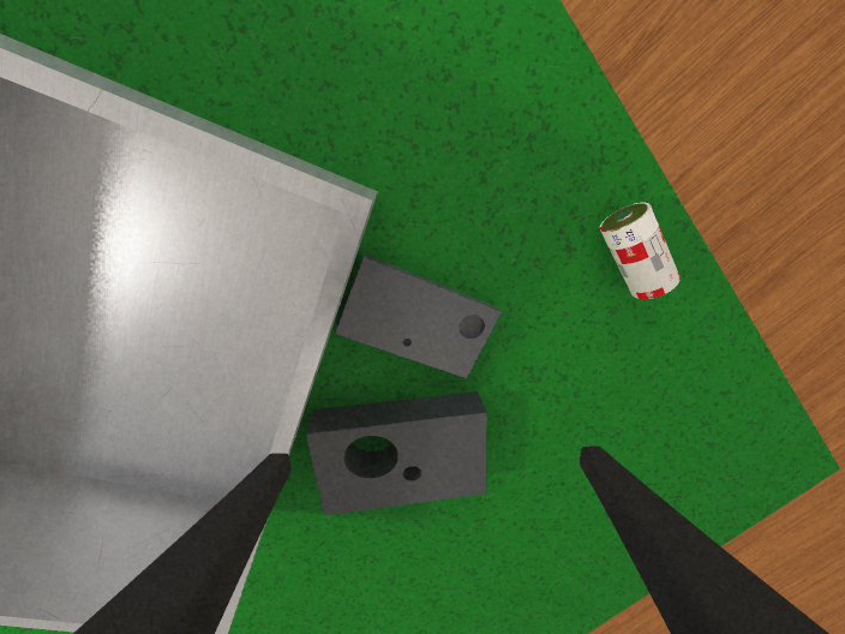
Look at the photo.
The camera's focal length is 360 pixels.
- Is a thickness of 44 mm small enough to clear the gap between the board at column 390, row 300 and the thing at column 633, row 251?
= yes
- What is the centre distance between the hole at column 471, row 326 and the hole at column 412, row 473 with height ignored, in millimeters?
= 128
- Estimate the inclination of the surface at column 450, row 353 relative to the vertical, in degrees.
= 90
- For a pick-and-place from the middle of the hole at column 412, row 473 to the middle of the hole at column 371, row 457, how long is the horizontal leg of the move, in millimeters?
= 37
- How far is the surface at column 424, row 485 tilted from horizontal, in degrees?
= 0
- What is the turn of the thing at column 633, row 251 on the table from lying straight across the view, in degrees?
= 54
